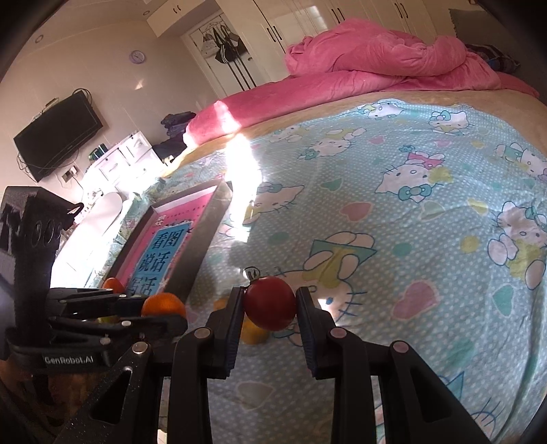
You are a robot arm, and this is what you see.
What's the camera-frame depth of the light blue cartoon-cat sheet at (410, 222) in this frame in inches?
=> ~6.6 inches.
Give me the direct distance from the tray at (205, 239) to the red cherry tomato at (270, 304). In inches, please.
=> ~7.9 inches.
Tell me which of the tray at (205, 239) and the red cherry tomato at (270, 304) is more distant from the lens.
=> The tray.
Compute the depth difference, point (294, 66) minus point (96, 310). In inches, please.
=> ~21.6 inches.
